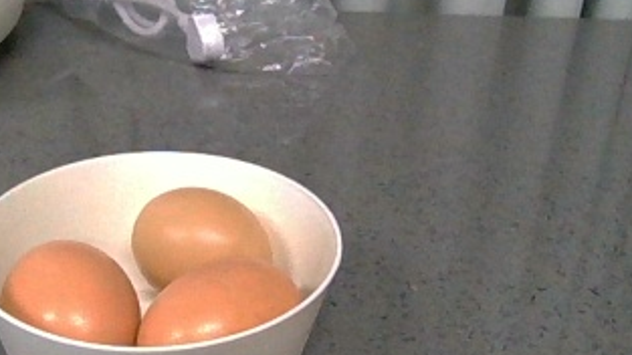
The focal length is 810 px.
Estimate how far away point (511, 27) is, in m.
0.635
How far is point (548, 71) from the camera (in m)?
0.545
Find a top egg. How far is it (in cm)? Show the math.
Pixel: (188, 228)
Endpoints: (131, 247), (257, 217)
Apparent span = sqrt((257 - 131)^2 + (247 - 217)^2) = 130 px
Physical span: about 4.5 cm
Distance = focal length * physical span / apparent span = 810 * 4.5 / 130 = 28.0 cm
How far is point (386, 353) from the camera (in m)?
0.279
